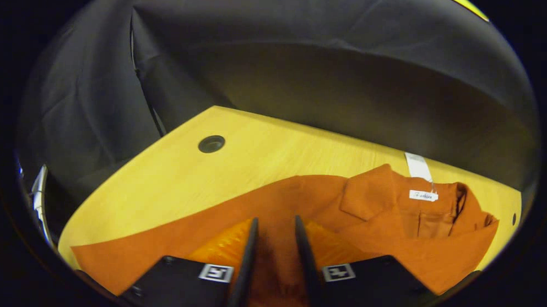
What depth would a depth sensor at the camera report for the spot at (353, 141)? about 31.6 cm
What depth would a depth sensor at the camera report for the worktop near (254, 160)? about 28.8 cm
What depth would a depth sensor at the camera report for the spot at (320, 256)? about 8.5 cm
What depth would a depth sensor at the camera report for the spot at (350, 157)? about 28.4 cm
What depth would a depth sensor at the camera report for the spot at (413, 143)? about 24.9 cm
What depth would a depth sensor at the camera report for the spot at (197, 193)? about 23.5 cm
